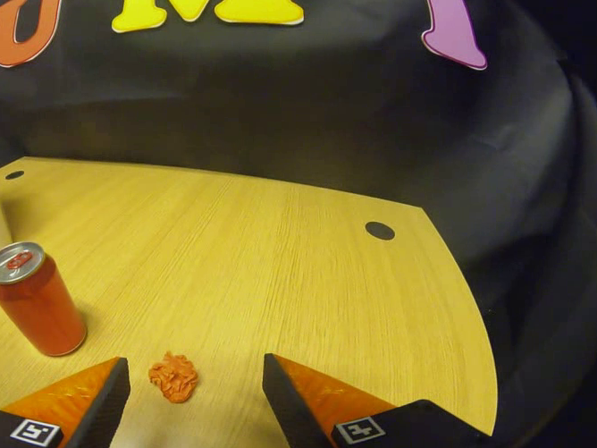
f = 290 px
Input: Are the camera and the wooden desktop at (249,266) separated by more than 500 mm?
Output: no
Input: Estimate how far from the lens the crumpled paper at (173,376) is.
Output: 179 mm
Input: Which one is closer up, the point at (322,319) or the pop can at (37,300)?
Output: the pop can at (37,300)
Input: Need depth of the point at (99,343) from the camera.
Output: 195 mm
Input: Which is closer to the camera if you compare the point at (86,215) and the point at (159,121)?
Output: the point at (86,215)
Input: Along the viewing direction, how far away is the point at (173,354)?
Output: 214 mm
Input: Give me the range from the camera to the point at (163,224).
Output: 381 mm
